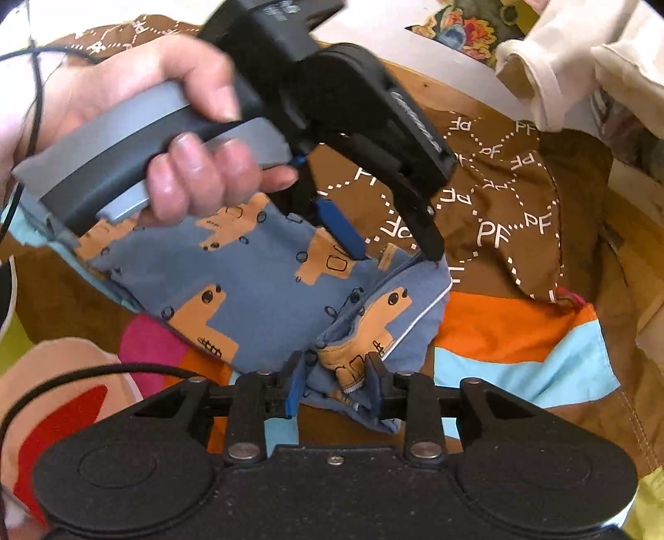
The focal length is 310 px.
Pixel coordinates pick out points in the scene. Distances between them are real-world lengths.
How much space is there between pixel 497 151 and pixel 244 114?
362mm

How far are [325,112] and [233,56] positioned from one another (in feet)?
0.178

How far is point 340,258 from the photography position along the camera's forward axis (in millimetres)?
240

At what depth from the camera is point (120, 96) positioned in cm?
9.3

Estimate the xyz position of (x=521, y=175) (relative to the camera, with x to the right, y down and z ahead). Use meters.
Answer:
(0.217, -0.130, 0.300)

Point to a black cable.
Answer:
(83,374)

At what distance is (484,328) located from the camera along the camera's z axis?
20.8cm

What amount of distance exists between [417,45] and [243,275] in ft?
1.901

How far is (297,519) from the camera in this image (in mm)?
39

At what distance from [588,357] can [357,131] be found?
20.2cm

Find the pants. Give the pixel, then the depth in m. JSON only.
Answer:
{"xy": [257, 283], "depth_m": 0.206}

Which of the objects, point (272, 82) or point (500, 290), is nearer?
point (272, 82)

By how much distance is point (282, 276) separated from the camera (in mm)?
219

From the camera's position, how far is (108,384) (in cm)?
12.3

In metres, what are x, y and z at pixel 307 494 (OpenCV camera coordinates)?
(-0.005, 0.036, 0.045)

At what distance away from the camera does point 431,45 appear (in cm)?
45.4

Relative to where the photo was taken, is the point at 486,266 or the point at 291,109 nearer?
the point at 291,109

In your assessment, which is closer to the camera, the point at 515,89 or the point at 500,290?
the point at 500,290

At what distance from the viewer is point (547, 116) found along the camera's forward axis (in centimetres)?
26.0
